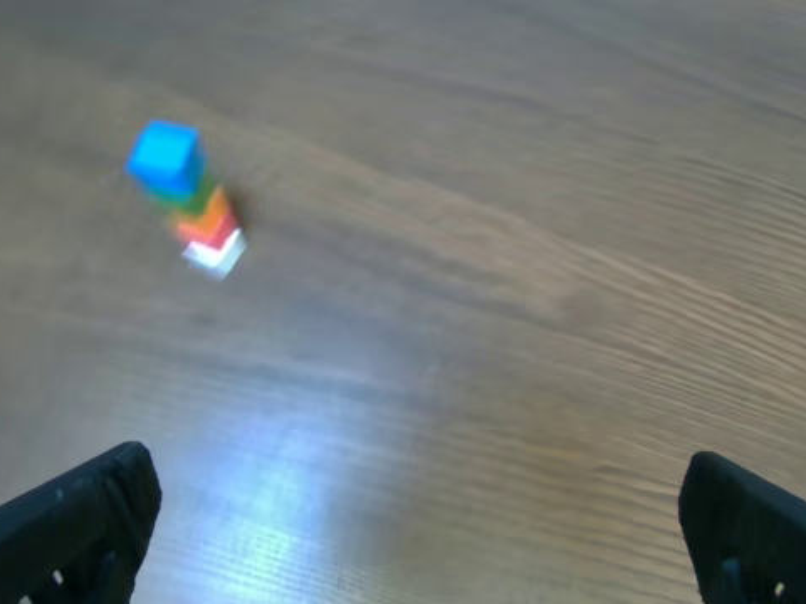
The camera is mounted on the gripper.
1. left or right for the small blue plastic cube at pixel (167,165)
left
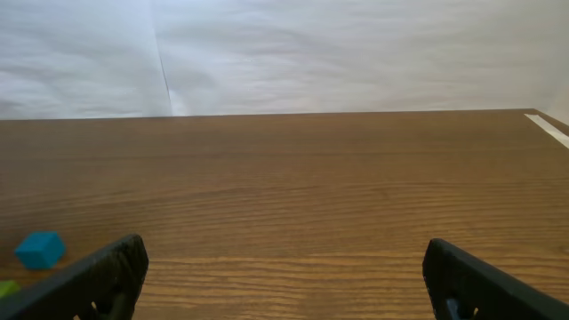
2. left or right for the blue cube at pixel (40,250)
left
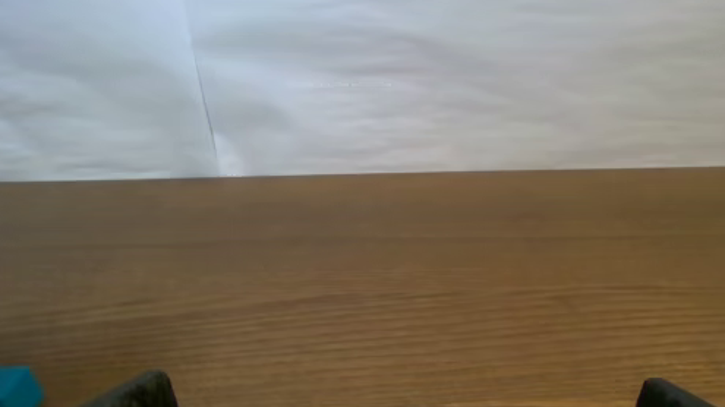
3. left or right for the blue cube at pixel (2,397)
left
